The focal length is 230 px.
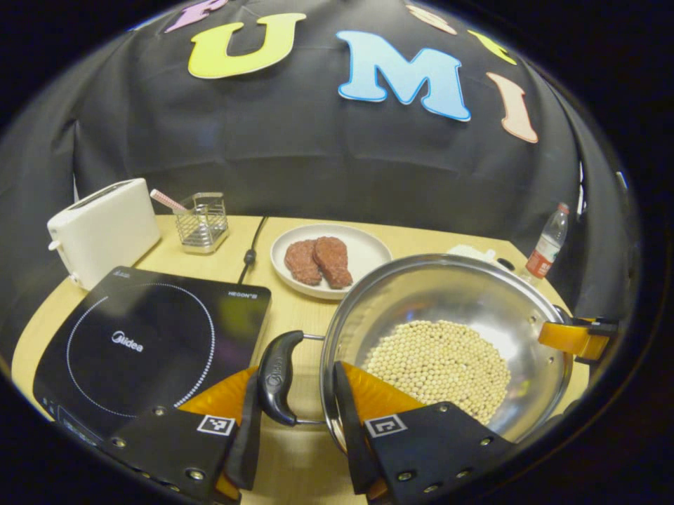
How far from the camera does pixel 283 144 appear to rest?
489 mm

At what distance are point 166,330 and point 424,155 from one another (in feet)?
2.170

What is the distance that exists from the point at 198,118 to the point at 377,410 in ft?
2.286

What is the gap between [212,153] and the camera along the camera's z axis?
1.562 feet

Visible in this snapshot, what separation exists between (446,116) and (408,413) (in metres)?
0.676

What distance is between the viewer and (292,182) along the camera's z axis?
0.551 m

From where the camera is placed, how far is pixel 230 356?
174 mm

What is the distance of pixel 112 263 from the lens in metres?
0.261

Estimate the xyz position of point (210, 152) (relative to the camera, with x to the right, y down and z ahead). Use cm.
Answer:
(-32.4, -31.0, 47.4)

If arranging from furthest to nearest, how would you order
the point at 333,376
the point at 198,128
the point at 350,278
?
the point at 198,128
the point at 350,278
the point at 333,376

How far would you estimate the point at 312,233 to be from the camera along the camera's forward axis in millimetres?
469

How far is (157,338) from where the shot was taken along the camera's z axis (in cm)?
16.3

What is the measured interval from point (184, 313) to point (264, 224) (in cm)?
38.5

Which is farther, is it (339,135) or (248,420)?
(339,135)

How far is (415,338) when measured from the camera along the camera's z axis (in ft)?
0.750

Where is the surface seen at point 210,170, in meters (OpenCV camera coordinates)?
(-0.337, -0.260, 0.504)

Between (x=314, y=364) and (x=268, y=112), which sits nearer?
(x=314, y=364)

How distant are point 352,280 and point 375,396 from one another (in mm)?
258

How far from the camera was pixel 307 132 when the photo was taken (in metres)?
0.475

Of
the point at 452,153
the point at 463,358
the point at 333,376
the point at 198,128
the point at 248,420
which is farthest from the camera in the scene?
the point at 452,153

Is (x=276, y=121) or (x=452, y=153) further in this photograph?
(x=452, y=153)

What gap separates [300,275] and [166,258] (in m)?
0.308

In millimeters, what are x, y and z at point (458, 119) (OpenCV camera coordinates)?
(355, -411, 446)
